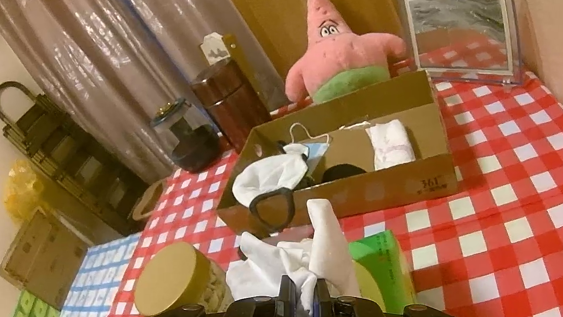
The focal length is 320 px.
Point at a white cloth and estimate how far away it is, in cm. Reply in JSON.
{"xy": [390, 142], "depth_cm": 44.5}
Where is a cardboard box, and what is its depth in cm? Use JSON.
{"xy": [405, 98], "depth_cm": 49.8}
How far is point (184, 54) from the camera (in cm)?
151.8
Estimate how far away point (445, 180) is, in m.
0.348
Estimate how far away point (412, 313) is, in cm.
8.5
